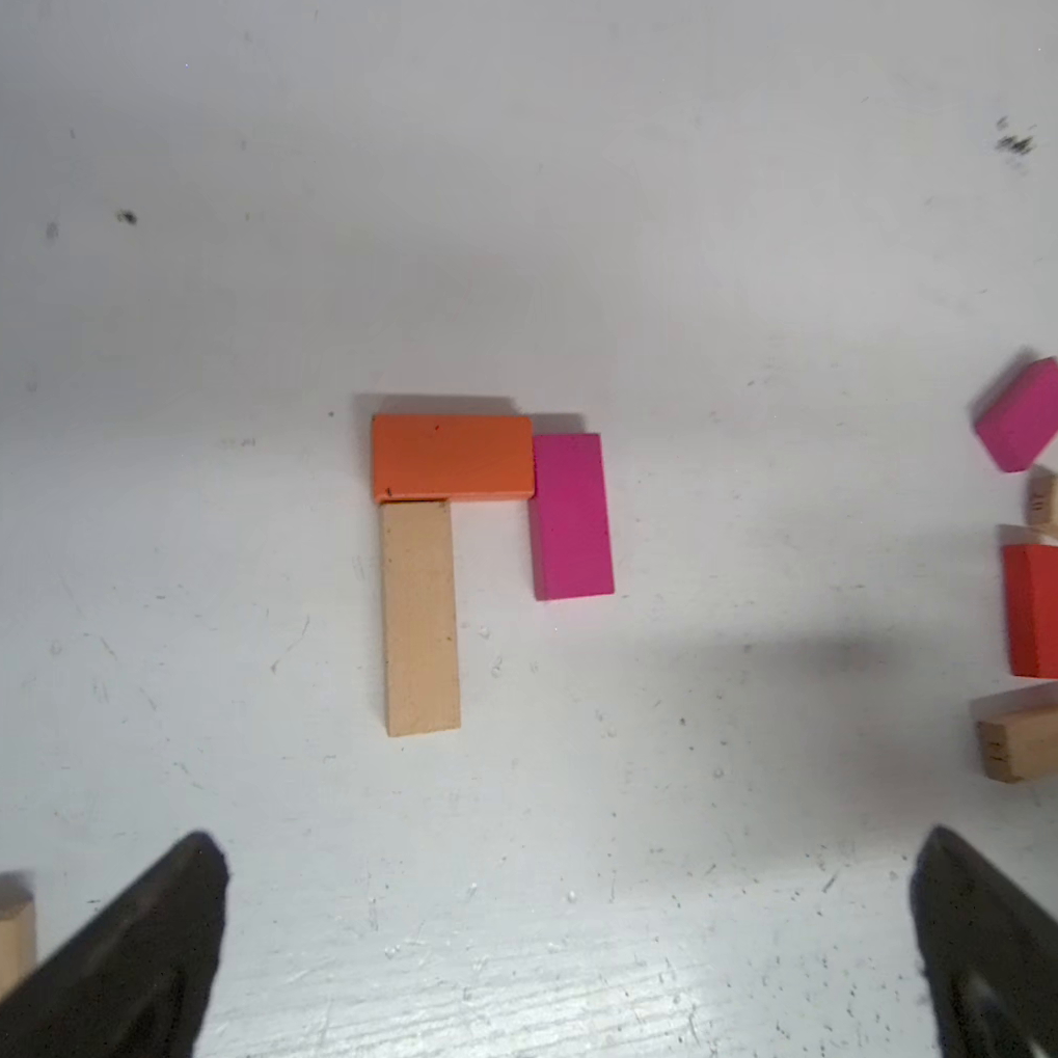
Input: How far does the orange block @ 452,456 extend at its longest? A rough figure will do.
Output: 6 centimeters
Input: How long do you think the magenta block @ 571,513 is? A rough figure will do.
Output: 6 centimeters
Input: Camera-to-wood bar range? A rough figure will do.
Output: 25 centimeters
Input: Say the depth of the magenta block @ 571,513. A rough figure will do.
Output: 27 centimeters
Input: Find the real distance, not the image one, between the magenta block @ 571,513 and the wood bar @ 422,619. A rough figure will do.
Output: 7 centimeters
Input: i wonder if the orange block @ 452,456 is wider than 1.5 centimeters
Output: Yep
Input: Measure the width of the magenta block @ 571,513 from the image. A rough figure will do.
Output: 3 centimeters
